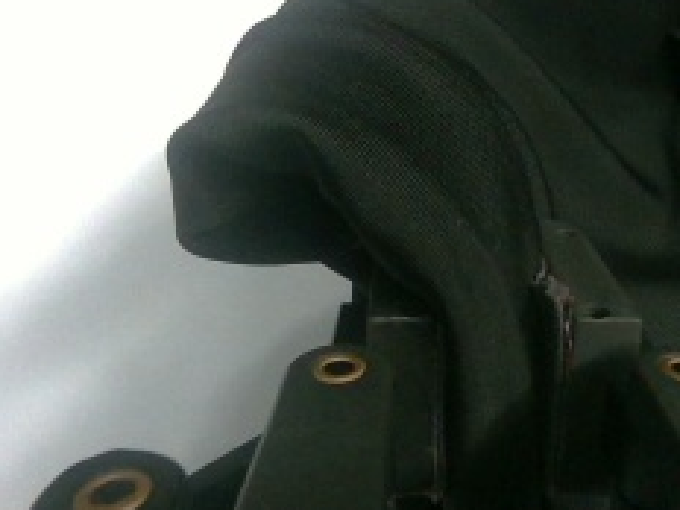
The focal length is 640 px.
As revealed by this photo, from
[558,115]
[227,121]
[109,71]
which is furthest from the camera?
[109,71]

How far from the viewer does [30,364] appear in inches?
6.80

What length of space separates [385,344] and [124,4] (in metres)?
0.204

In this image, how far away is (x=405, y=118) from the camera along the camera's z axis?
9.1 centimetres

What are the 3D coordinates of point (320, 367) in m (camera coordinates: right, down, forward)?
(-0.002, 0.013, 0.075)

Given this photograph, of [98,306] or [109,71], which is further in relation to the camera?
[109,71]

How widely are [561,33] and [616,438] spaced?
0.324ft

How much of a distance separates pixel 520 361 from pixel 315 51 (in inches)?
2.17

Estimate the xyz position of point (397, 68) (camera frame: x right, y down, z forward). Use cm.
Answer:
(0.9, -2.7, 9.3)

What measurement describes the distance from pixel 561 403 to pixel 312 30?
2.63 inches

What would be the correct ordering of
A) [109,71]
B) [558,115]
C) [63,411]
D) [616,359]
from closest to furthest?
[616,359], [558,115], [63,411], [109,71]

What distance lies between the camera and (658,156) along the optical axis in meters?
0.158

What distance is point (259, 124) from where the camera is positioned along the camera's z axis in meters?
0.093

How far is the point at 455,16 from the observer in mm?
115

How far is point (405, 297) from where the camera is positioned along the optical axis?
0.086m

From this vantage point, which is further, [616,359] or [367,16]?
[367,16]

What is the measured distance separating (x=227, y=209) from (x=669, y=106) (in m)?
0.120

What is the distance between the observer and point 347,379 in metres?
0.072

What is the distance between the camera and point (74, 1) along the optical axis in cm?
23.6

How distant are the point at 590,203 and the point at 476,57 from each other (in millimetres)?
52

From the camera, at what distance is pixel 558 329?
7.7 centimetres

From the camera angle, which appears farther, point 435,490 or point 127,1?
point 127,1

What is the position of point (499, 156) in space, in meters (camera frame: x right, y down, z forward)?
(0.024, -0.015, 0.093)
